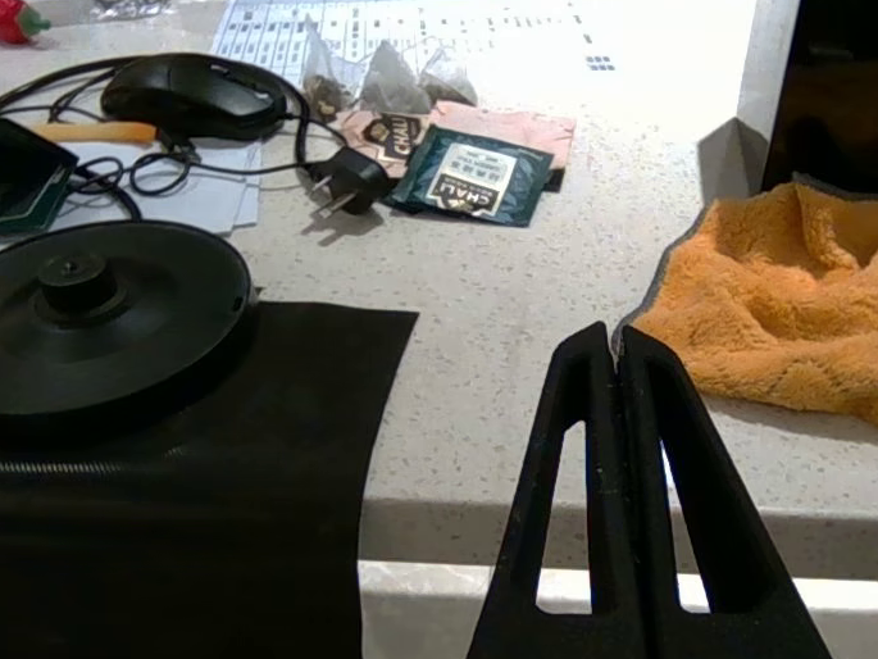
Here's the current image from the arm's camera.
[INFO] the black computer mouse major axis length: 10.5 cm
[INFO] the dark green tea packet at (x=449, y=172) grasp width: 7.5 cm
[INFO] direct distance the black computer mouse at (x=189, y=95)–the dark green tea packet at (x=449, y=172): 17.1 cm
